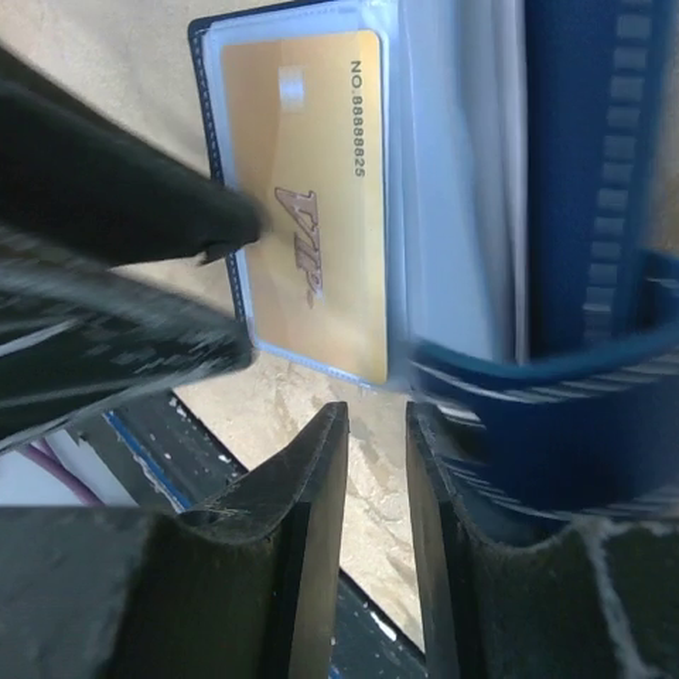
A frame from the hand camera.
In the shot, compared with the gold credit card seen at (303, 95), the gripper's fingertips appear lower.
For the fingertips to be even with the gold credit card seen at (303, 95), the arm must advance 4.7cm.
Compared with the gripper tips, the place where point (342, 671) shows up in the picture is lower.
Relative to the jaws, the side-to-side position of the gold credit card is 1.6cm to the left.
